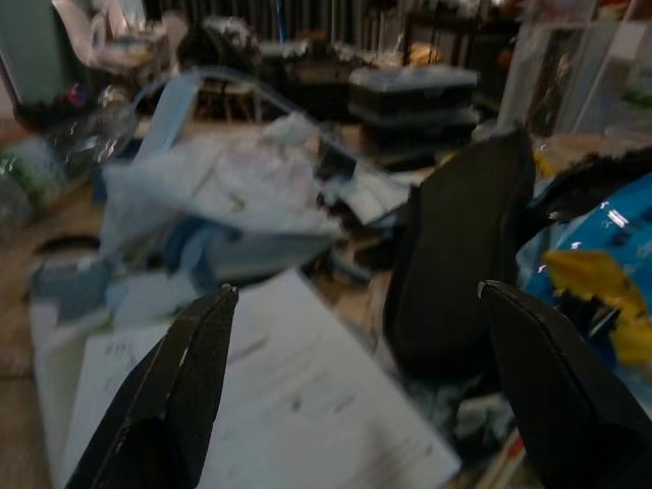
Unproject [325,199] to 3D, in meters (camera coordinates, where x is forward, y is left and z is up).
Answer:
(0.399, 0.000, 0.039)

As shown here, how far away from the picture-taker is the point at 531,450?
0.081 meters

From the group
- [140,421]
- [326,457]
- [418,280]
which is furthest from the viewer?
[418,280]

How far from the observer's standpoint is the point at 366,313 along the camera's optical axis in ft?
0.897

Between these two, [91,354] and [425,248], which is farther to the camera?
[425,248]

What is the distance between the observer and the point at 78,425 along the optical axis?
18.0 centimetres

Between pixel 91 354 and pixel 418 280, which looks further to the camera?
pixel 418 280

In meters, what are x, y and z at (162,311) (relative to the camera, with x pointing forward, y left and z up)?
(0.250, 0.099, -0.043)

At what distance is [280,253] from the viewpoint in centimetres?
28.9

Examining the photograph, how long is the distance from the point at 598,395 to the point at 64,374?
0.226 meters

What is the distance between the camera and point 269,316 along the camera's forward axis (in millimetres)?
229

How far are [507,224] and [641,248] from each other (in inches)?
2.79

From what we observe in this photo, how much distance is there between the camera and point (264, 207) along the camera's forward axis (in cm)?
30.7

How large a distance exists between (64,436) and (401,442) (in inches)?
5.65

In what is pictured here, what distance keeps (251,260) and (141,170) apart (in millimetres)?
107

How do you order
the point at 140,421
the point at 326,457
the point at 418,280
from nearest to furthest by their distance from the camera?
the point at 140,421
the point at 326,457
the point at 418,280

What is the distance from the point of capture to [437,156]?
2.032 feet

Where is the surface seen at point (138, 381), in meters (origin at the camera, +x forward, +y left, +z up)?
(0.070, 0.032, -0.024)

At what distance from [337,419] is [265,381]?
0.038 meters

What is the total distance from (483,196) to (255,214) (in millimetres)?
167

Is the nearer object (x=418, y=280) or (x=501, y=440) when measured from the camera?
(x=501, y=440)

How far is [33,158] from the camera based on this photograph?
0.401 meters

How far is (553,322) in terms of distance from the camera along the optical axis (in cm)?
8.2
